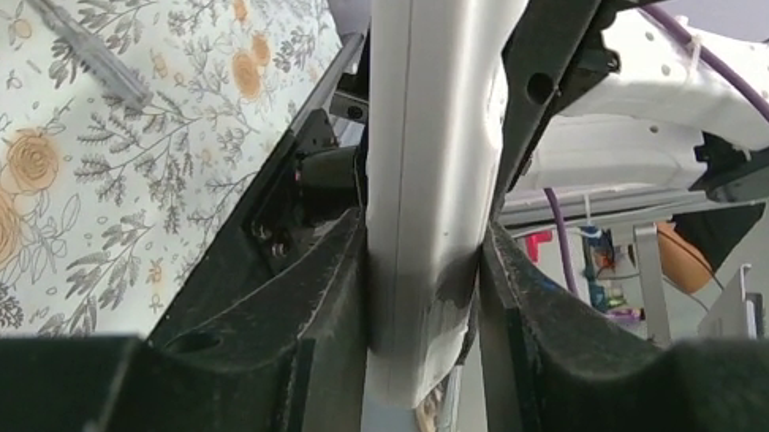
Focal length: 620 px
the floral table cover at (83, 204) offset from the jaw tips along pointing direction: 97mm
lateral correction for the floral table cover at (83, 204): Left by 175mm
